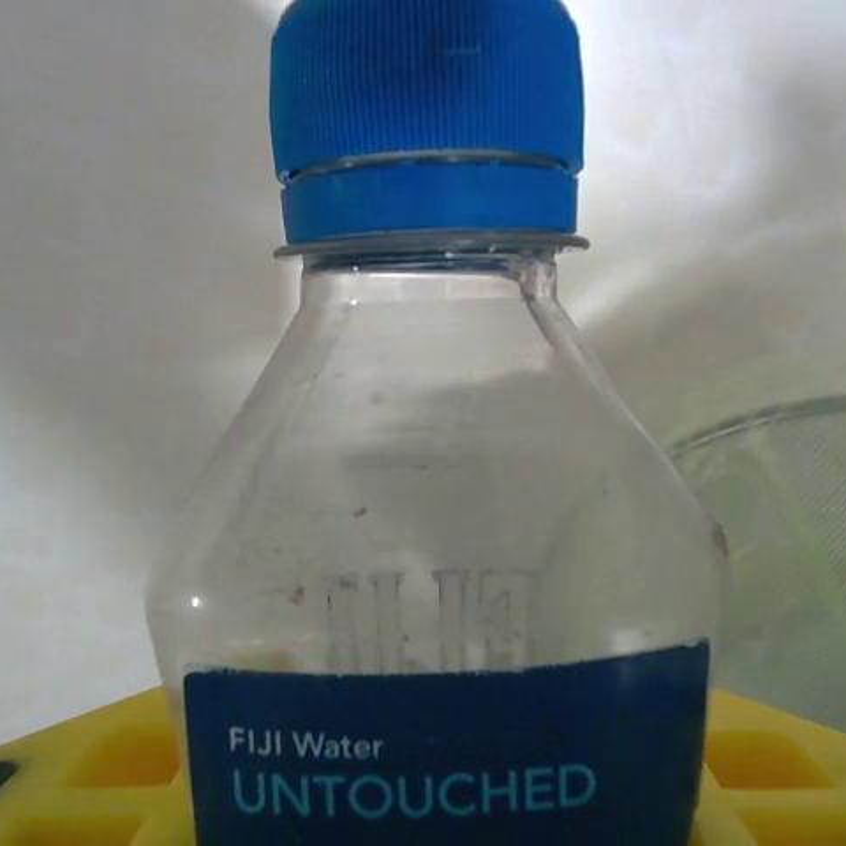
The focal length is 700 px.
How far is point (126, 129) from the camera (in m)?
0.29
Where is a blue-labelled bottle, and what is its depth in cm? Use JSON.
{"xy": [434, 598], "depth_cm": 6.3}
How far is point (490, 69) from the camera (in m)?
0.07
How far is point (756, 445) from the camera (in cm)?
31.5
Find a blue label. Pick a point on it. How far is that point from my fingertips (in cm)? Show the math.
Where the fingertips would meet: at (451, 696), depth ≈ 9.3 cm
Blue label: at (575, 753), depth ≈ 5.8 cm
Ahead = object depth - fingertip depth = 5.8 - 9.3 = -3.5 cm
Right of the fingertips ≈ 1.0 cm
Down from the fingertips ≈ -0.9 cm
Distance = √(ahead² + right² + down²) = √((-3.5)² + 1.0² + (-0.9)²) = 3.7 cm
